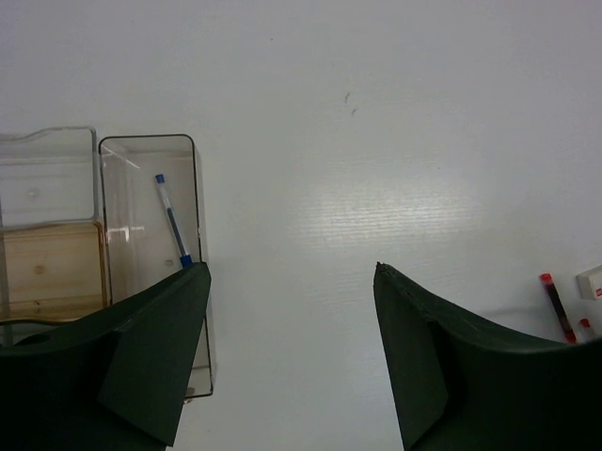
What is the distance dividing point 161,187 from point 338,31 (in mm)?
253

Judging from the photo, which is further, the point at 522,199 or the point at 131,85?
the point at 522,199

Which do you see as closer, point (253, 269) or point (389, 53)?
point (253, 269)

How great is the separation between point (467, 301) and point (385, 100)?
0.246 m

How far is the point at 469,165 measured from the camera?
16.61 inches

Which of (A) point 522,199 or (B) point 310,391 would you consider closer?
(B) point 310,391

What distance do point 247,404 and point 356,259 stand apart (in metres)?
0.188

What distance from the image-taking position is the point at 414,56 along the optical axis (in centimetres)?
41.4

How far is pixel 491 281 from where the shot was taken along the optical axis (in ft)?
1.389

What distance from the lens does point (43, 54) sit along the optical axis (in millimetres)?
354

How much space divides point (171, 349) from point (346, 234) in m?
0.300

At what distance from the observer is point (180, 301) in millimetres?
119

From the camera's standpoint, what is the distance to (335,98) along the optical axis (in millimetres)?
399

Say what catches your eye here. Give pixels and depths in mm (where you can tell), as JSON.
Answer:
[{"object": "blue pen", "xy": [171, 216], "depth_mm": 365}, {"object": "bin", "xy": [146, 140], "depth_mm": 367}, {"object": "eraser", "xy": [592, 280]}]

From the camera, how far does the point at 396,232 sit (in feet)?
1.334

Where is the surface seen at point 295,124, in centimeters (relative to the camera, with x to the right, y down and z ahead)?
(-0.9, -10.8, 39.1)

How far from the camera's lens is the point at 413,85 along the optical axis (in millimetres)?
413

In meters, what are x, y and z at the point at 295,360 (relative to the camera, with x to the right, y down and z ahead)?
(-0.009, 0.142, 0.387)
